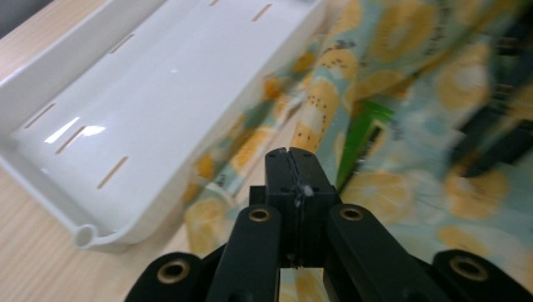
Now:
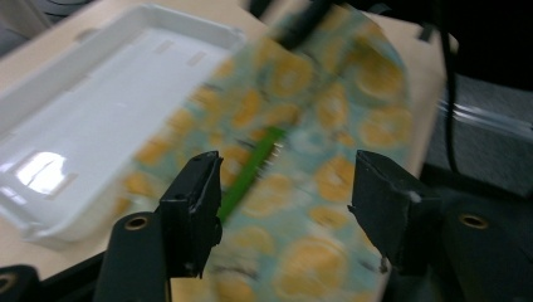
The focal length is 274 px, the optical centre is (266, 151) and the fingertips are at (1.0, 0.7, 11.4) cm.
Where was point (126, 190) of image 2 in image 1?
[197, 174]
